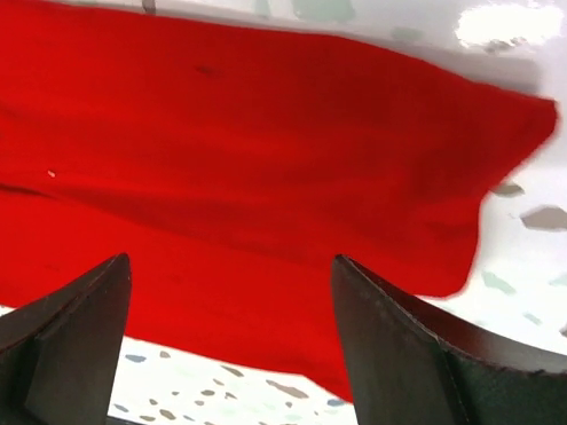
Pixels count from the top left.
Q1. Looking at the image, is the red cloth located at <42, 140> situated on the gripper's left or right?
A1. left

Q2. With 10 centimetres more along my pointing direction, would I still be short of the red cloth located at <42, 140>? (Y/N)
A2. N

